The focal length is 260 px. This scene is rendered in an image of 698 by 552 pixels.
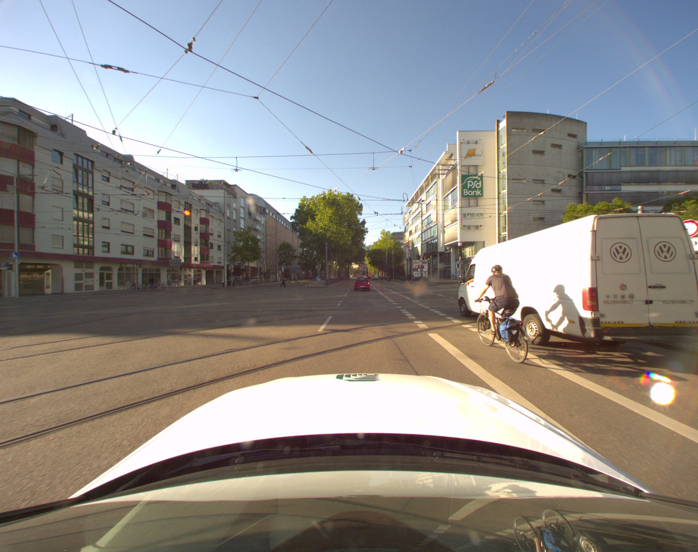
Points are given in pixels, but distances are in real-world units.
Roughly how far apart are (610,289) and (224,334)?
26.9ft

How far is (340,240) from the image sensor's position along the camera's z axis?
41680mm

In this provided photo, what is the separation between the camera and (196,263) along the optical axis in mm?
48667

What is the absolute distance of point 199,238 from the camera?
1943 inches

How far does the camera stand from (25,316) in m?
10.8

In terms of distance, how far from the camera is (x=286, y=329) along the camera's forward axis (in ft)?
24.8

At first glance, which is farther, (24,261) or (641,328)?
(24,261)

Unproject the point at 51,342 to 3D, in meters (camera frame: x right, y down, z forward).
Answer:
(-7.43, 1.66, 6.42)

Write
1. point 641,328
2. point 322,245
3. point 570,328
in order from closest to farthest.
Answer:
point 641,328 < point 570,328 < point 322,245

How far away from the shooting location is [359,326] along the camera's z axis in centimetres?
810

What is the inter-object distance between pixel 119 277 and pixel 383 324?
42.0m

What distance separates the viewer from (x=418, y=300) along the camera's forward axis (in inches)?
656

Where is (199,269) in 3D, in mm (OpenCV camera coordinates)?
(-29262, -1011, 49524)

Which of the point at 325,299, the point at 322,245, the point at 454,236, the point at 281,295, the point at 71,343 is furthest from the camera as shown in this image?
the point at 454,236

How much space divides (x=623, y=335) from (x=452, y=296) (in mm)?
15965

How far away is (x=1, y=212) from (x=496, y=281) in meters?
36.1

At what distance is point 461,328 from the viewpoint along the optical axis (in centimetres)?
755

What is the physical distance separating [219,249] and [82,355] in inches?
2269

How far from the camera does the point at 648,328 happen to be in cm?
412

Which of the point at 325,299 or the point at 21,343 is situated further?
the point at 325,299

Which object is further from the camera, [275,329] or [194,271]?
[194,271]

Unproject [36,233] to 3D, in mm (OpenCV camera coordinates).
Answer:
(-29146, -3722, 23995)

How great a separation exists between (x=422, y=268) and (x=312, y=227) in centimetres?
2072
